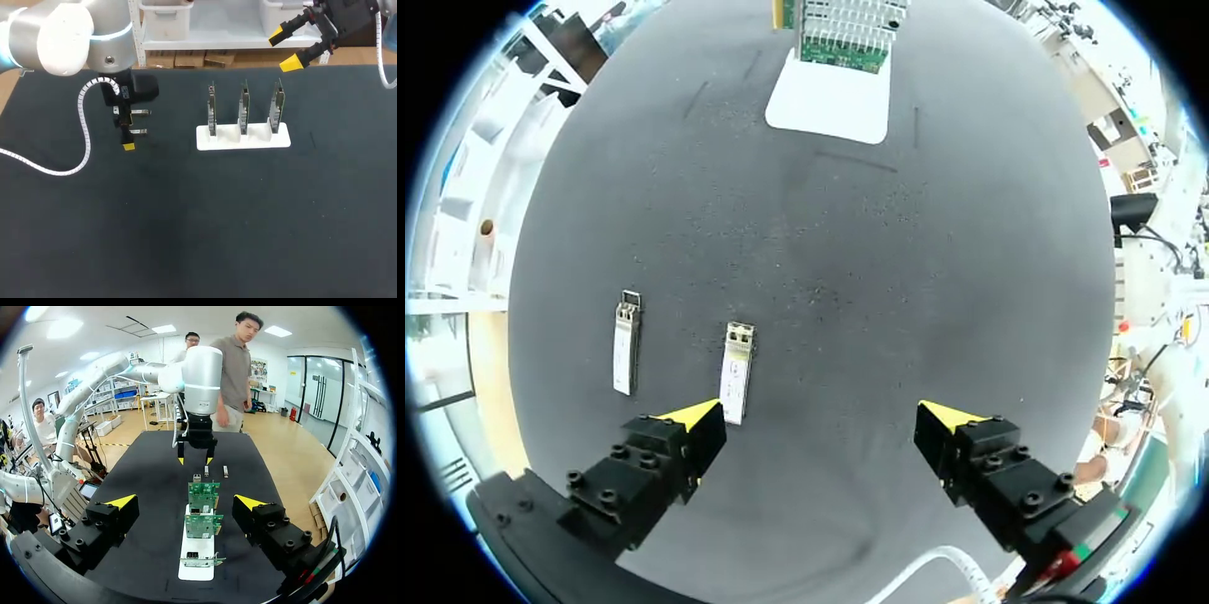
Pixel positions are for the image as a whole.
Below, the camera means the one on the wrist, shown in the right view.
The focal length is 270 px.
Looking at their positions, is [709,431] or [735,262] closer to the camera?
[709,431]

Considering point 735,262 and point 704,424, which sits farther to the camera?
point 735,262

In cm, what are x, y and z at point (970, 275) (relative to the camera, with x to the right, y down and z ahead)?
(9.9, -2.1, 15.2)

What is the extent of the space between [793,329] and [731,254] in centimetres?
5.4

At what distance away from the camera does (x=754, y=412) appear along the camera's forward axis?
142 mm

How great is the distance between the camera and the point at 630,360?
13.1 centimetres

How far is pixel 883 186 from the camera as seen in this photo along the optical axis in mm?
148

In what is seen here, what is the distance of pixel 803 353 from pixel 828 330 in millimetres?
19

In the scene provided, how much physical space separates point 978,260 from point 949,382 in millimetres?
83

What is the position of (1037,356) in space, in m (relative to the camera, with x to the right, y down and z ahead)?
(0.177, 0.040, 0.158)

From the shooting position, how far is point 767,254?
0.14 meters

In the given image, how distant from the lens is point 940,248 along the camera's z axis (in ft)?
0.49

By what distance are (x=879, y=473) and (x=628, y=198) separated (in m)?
0.25

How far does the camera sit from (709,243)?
140mm

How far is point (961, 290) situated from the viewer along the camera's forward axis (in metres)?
0.15

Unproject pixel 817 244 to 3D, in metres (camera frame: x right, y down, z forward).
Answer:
(-0.001, -0.035, 0.145)

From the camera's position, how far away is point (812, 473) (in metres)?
0.14

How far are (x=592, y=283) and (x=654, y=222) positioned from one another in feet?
0.21

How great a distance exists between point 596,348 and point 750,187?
0.492 feet

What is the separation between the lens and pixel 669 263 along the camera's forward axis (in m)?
0.14
